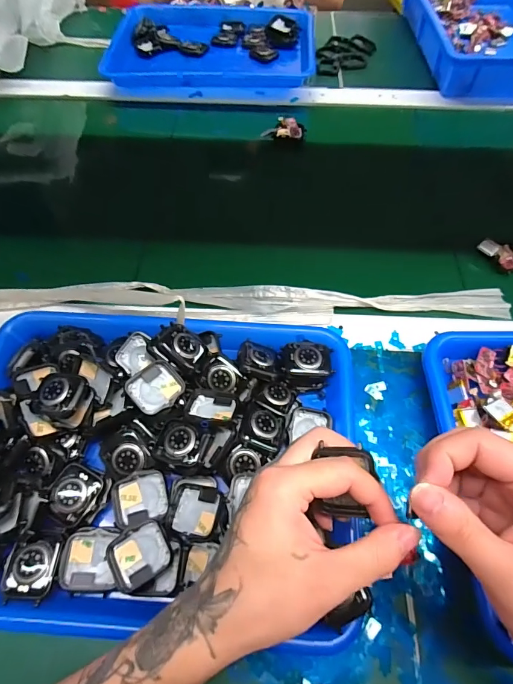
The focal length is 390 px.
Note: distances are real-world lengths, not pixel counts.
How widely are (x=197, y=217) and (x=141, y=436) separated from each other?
1174 mm

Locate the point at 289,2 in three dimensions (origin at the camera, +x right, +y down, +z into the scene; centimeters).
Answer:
(6.2, -63.4, 72.9)

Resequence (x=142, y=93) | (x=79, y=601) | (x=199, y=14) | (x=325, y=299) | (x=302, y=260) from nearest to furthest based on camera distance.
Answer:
(x=79, y=601), (x=325, y=299), (x=142, y=93), (x=199, y=14), (x=302, y=260)

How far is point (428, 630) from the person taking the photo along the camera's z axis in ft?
0.937

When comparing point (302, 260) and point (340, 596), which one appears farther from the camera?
point (302, 260)

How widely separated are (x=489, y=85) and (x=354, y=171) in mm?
641

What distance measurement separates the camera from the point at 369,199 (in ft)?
4.178

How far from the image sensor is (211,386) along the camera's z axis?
1.137 feet

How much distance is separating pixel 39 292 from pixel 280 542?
1.134 ft

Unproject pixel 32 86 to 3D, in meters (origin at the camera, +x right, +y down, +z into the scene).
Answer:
(-0.353, -0.404, 0.617)

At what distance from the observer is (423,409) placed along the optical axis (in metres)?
0.362

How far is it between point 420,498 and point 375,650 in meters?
0.164

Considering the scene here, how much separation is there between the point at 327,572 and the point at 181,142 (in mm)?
1273

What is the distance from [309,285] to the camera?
56.88 inches

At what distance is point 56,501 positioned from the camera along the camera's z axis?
29.9 cm

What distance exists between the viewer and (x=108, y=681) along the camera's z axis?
0.201 meters

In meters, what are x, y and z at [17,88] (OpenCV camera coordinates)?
(-0.377, -0.402, 0.618)

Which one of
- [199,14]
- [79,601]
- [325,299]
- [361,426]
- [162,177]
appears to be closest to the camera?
[79,601]

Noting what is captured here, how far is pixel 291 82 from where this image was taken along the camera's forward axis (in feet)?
2.028

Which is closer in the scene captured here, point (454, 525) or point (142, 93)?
point (454, 525)

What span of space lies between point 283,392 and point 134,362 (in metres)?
0.139

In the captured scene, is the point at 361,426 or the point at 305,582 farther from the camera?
the point at 361,426

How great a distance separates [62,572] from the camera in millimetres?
278
